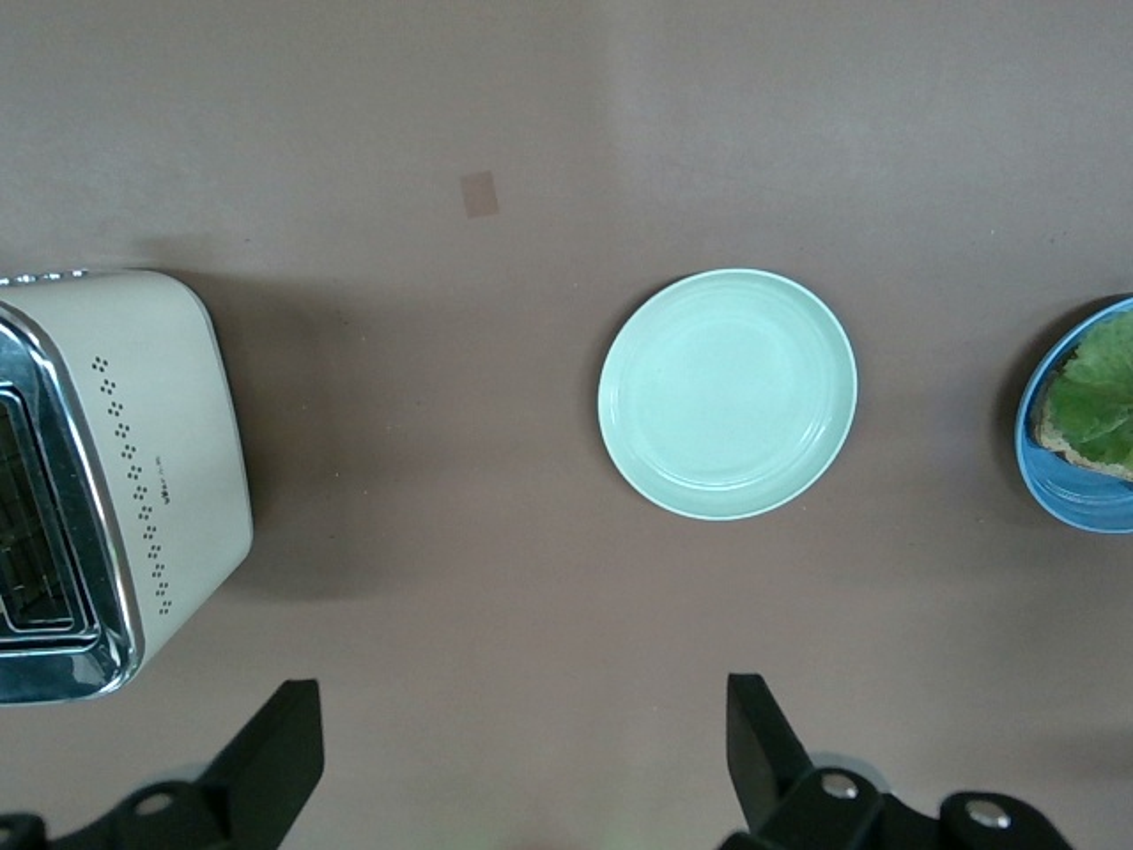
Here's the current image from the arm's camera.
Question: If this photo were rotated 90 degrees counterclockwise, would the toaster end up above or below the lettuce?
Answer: below

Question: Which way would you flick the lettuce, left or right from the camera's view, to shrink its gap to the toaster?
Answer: left

